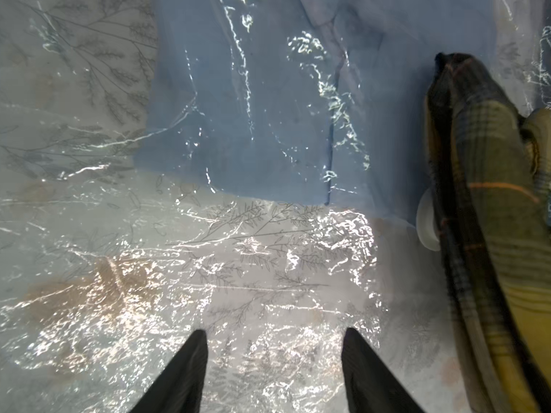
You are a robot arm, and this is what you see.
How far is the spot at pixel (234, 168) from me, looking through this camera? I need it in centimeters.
18.3 centimeters

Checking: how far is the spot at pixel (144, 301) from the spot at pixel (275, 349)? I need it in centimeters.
10.9 centimeters

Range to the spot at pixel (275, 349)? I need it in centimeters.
20.4 centimeters

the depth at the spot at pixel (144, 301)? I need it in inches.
6.7 inches

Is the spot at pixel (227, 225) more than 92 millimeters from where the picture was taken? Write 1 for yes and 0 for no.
1

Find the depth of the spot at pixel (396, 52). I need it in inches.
8.5 inches

